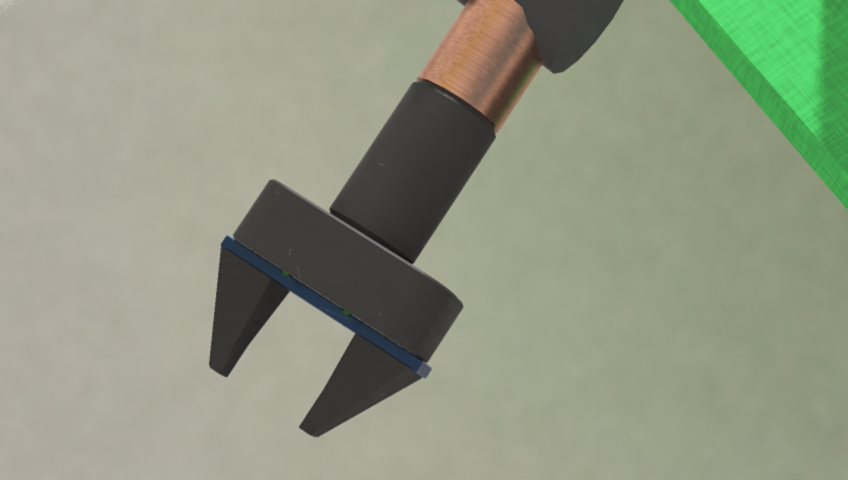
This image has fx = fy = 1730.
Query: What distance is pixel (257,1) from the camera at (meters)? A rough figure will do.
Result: 1.9 m
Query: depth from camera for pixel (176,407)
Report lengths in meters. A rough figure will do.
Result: 1.8 m
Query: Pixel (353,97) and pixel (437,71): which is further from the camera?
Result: pixel (353,97)
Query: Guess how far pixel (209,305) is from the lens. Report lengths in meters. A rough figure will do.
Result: 1.8 m
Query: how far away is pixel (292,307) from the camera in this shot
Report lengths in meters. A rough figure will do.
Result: 1.8 m
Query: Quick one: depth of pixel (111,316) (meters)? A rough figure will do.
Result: 1.8 m
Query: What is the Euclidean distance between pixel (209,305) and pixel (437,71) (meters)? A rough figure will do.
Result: 1.1 m
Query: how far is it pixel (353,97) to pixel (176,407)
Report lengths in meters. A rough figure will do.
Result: 0.4 m
